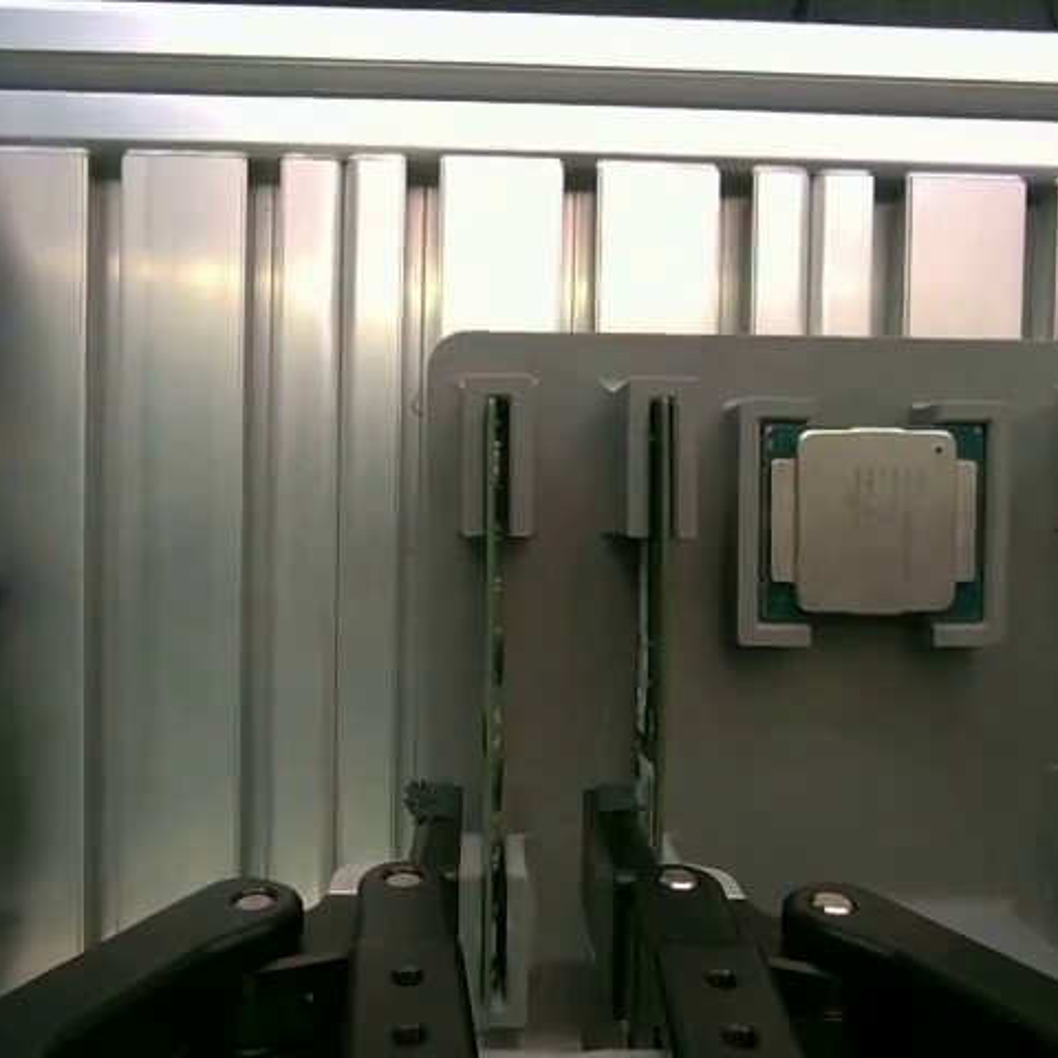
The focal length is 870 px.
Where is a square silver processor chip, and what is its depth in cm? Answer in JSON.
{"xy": [878, 490], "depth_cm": 20.0}
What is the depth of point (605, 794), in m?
0.146
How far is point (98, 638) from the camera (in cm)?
22.0
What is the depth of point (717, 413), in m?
0.213
